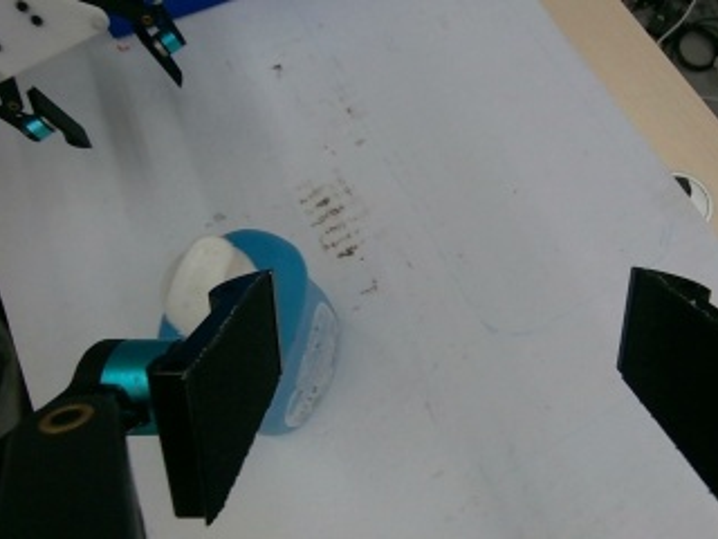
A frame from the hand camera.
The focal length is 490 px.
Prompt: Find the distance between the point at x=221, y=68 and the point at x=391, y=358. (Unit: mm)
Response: 288

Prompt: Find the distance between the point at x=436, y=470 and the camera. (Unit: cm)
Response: 32.2

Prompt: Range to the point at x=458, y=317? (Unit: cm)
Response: 35.2

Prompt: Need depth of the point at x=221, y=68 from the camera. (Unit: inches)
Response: 16.9

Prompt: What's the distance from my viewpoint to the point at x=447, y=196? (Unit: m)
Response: 0.382

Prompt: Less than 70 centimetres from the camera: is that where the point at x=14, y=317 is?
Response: Yes.

